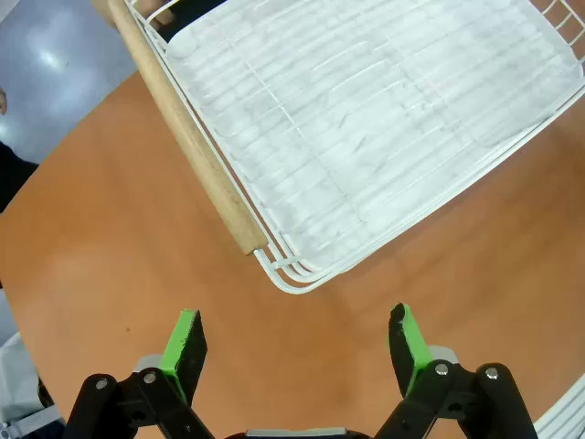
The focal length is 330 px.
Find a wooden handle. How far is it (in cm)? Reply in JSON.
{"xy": [236, 217], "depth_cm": 16.4}
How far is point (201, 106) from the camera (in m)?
0.322
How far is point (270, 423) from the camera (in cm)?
28.1
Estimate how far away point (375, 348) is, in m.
0.277
